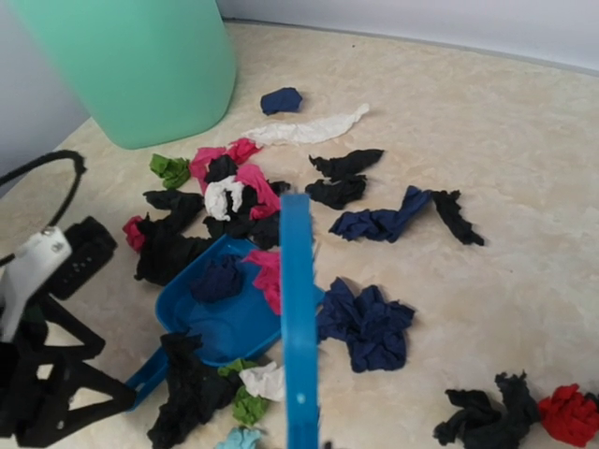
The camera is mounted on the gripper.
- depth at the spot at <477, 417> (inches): 10.9
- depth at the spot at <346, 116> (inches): 20.6
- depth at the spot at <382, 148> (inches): 19.3
